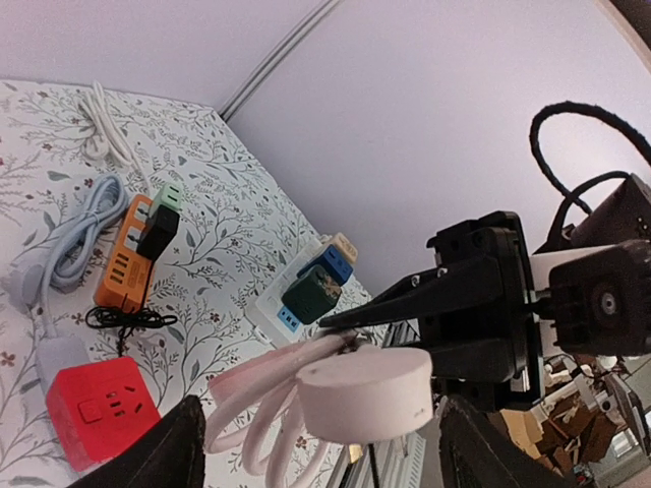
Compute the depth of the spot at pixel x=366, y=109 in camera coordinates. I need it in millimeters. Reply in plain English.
Around 787 millimeters.
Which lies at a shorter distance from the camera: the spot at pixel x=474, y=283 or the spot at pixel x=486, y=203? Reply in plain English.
The spot at pixel x=474, y=283, by the look of it.
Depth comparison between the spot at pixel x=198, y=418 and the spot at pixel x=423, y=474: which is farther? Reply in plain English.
The spot at pixel x=423, y=474 is the more distant one.
